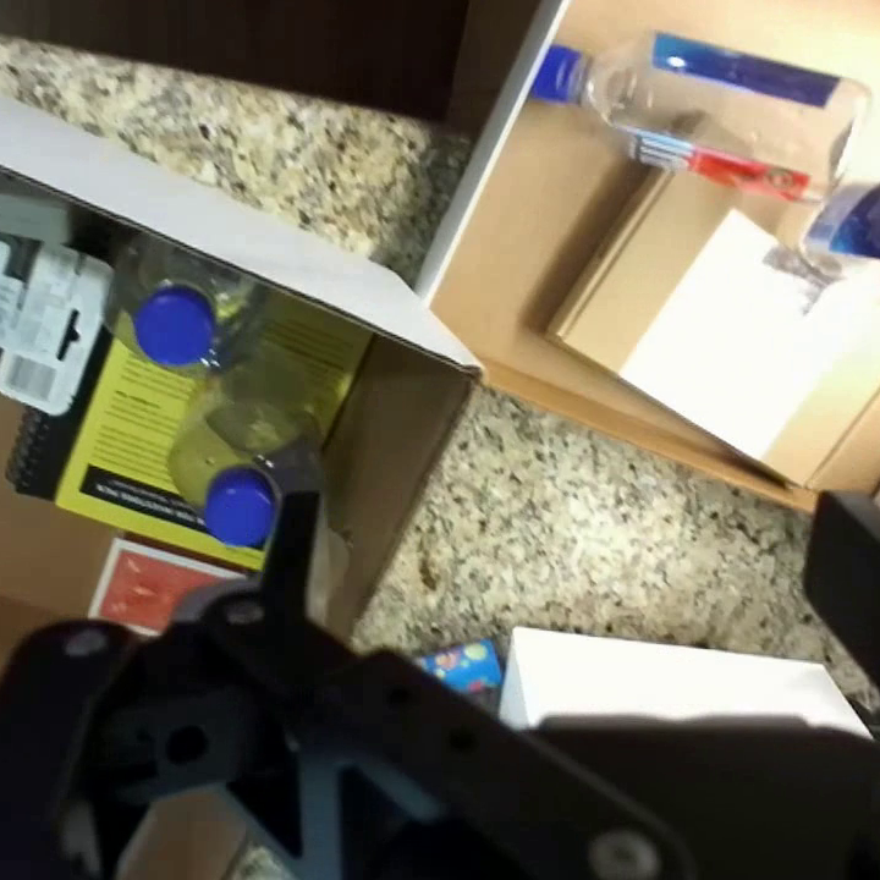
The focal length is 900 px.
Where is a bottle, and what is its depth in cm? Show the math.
Pixel: (741, 117)
Opposite edges: (539, 69), (847, 146)
Size in pixels = √((847 - 539)² + (146 - 69)²) = 317 px
Physical size ≈ 17.3 cm
Depth = focal length × physical size / size in pixels = 900 × 17.3 / 317 = 49.1 cm
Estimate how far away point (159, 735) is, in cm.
11.2
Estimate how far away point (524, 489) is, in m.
0.64
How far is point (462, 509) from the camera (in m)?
0.64
